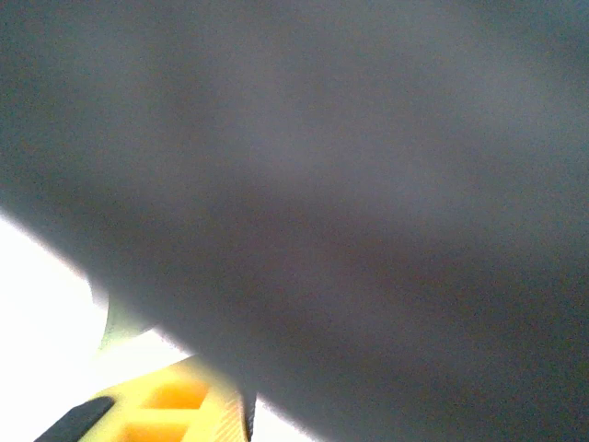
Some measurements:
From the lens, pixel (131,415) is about 58 millimeters away.
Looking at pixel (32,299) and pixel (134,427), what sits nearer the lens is pixel (134,427).
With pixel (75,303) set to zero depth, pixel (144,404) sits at -202 millimeters.
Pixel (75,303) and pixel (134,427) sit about 249 millimeters from each other.
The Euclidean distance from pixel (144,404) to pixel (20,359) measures 284 millimeters.
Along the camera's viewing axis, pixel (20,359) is 270 millimeters out.
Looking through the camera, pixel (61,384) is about 263 millimeters away.
